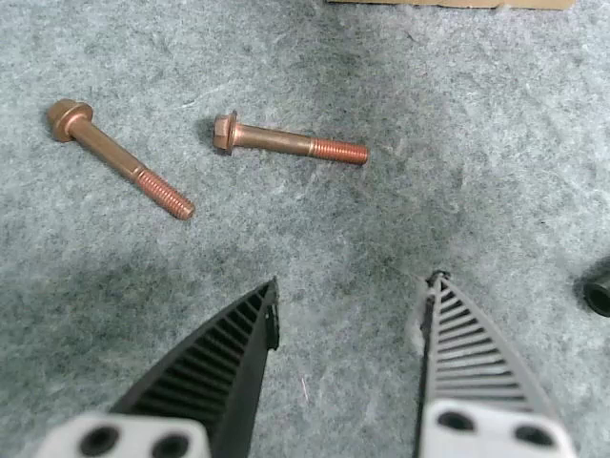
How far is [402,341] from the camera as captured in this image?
19.3cm

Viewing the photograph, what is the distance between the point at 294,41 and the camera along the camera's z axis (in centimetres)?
23.5

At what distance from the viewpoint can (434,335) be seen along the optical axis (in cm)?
10.0

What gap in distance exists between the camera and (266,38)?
233mm

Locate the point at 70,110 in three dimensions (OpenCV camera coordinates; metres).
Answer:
(-0.106, -0.053, 0.193)

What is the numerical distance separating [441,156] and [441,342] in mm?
147

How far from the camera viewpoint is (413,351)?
0.192m

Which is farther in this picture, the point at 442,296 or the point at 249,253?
the point at 249,253

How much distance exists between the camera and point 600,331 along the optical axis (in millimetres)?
206

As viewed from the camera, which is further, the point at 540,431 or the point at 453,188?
the point at 453,188

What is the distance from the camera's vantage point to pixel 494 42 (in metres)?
0.252

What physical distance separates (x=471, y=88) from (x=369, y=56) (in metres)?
0.059

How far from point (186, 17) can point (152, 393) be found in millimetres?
208

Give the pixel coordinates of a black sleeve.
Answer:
[598,291]

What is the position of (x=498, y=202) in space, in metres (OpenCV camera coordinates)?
(0.098, -0.013, 0.220)

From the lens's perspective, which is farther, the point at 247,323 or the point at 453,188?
the point at 453,188

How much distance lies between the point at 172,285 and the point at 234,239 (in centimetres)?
3.4

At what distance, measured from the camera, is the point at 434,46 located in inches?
9.67
